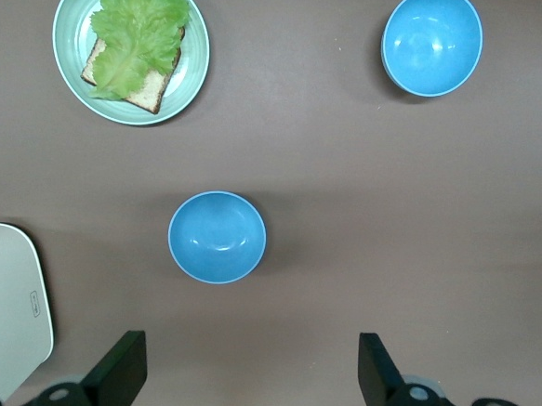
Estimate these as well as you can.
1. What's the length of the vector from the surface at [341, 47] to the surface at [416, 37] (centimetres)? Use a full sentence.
The distance of the surface at [341, 47] from the surface at [416, 37] is about 11 cm.
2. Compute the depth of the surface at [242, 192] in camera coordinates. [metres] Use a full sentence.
The camera sees the surface at [242, 192] at a depth of 0.54 m.
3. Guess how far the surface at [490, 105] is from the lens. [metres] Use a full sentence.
The surface at [490, 105] appears at a camera distance of 0.53 m.
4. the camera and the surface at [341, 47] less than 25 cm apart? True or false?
false
